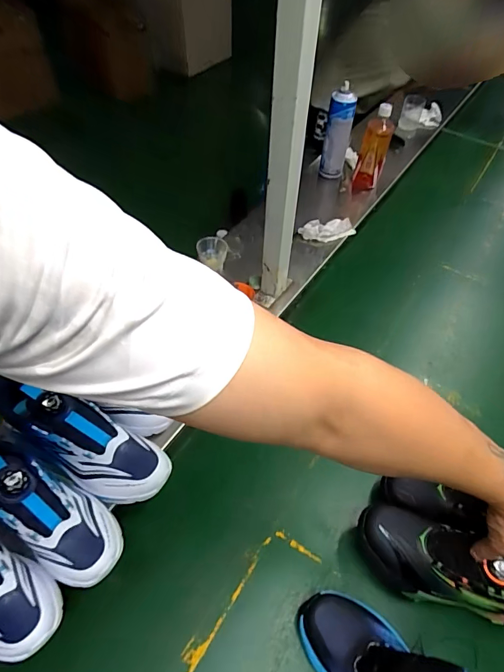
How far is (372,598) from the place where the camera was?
48.0 centimetres

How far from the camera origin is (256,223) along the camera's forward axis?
40.96 inches

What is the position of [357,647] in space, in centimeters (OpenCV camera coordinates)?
(11.7, 34.9, 39.0)

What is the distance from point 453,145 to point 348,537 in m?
1.360

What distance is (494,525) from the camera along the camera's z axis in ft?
1.215

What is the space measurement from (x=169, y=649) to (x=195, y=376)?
47.1cm

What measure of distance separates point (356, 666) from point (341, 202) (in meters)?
1.033

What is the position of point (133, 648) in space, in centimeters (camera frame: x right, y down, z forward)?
(-15.7, 41.2, 46.7)

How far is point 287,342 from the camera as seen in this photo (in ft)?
0.814

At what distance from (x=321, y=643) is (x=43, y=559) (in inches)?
13.33

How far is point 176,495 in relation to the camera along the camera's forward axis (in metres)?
0.591

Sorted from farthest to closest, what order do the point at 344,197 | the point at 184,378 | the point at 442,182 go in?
the point at 442,182
the point at 344,197
the point at 184,378

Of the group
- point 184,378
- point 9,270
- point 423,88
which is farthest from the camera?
point 423,88

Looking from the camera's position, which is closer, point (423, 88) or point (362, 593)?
point (362, 593)

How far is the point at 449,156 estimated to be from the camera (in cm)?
138.0

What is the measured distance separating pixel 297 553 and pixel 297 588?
4.5 centimetres

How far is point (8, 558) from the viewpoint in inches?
16.56

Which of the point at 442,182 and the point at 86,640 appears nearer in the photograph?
the point at 86,640

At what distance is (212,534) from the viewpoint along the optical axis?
56.9 centimetres

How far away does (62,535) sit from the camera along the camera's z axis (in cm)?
44.1

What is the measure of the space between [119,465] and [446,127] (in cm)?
155.5

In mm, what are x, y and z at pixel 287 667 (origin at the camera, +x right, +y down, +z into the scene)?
(42, 402, 423)

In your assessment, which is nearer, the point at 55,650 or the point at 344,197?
the point at 55,650
